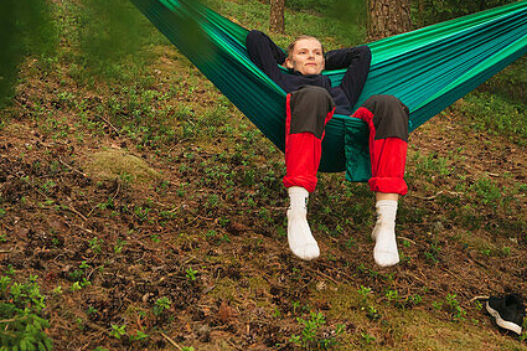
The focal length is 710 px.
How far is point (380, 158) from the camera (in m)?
2.85
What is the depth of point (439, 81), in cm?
319.3
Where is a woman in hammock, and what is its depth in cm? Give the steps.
Location: (313, 122)
Edge pixels: (299, 37), (381, 264)
Apparent size = √((381 − 299)² + (264 − 37)²) = 241 px
True size ≈ 96.6 cm
Distance from the camera = focal length × true size / apparent size = 710 × 96.6 / 241 = 284.6 cm
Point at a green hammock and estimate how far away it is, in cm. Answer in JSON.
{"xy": [393, 60], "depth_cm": 309.7}
